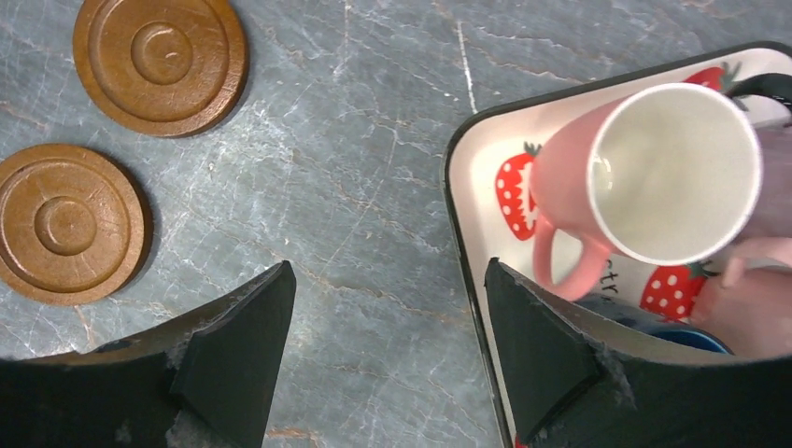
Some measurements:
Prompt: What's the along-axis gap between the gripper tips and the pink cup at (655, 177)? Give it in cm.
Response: Something like 9.5 centimeters.

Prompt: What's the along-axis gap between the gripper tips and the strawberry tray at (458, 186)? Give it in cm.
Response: Something like 11.3 centimeters.

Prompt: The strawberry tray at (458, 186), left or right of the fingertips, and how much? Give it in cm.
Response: It's 4.5 centimeters right.

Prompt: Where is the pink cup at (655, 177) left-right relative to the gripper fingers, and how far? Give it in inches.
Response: 6.3 inches right, approximately.

